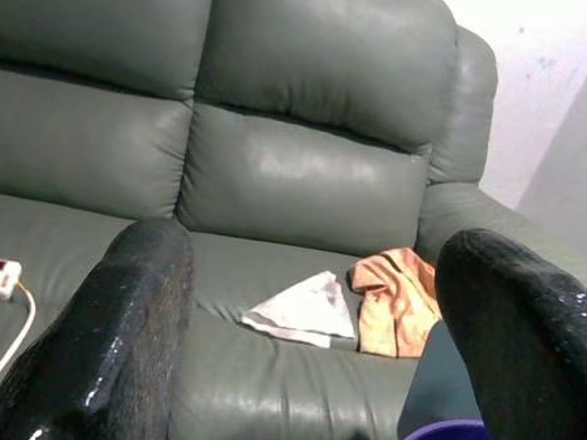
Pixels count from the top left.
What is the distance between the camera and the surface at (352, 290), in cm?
95.0
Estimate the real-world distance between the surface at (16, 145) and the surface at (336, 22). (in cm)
62.9
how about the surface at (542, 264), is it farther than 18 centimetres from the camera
no
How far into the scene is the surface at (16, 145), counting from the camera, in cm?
90.3
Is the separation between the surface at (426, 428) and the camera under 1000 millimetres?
yes
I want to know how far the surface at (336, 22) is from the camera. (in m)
1.021
